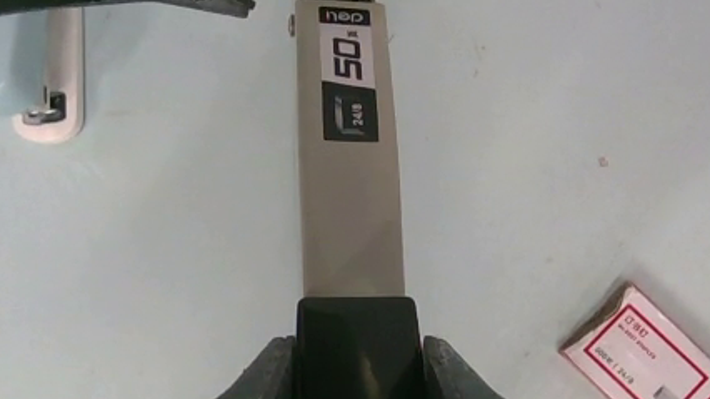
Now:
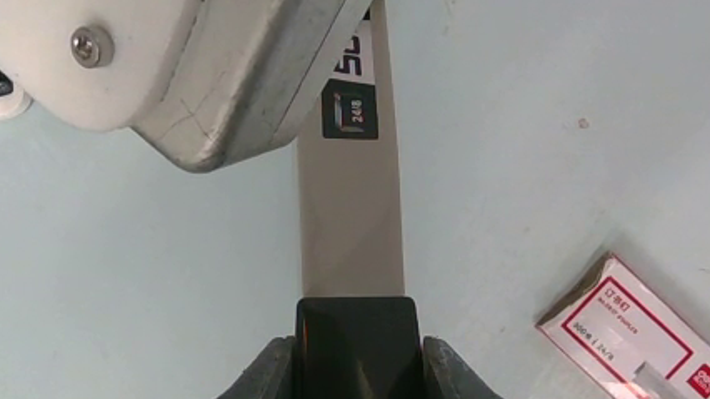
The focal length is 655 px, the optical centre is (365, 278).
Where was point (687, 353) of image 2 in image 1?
[702, 378]
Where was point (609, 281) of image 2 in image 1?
[628, 308]
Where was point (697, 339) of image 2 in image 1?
out of view
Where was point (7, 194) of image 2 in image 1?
[53, 215]
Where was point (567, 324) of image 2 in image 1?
[589, 349]
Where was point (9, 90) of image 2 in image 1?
[61, 117]
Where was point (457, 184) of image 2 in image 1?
[485, 215]
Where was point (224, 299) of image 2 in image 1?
[259, 320]
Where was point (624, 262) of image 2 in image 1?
[642, 292]
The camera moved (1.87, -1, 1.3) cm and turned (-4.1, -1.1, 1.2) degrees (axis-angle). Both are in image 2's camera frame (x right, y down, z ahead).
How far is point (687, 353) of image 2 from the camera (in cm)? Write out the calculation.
Match in image 1: (702, 378)
Lens distortion: small
Without the rotation = (702, 378) rotated by (4.1, 1.1, -1.2) degrees = (717, 324)
Shift in x = 717 − 687 = 30 px
Pixels from centre = 717 − 365 = 352 px
Depth = (focal length × move right − pixels from centre × move ahead) ÷ shift = (655 × 1.87 − 352 × 1.3) ÷ 30 = (1224.85 − 457.6) ÷ 30 = 767.25 ÷ 30 = 25.6 cm
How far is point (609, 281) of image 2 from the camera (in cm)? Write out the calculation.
Match in image 1: (628, 308)
Lens distortion: small
Without the rotation = (628, 308) rotated by (4.1, 1.1, -1.2) degrees = (643, 255)
Shift in x = 643 − 609 = 34 px
Pixels from centre = 643 − 365 = 278 px
Depth = (focal length × move right − pixels from centre × move ahead) ÷ shift = (655 × 1.87 − 278 × 1.3) ÷ 34 = (1224.85 − 361.4) ÷ 34 = 863.45 ÷ 34 = 25.4 cm
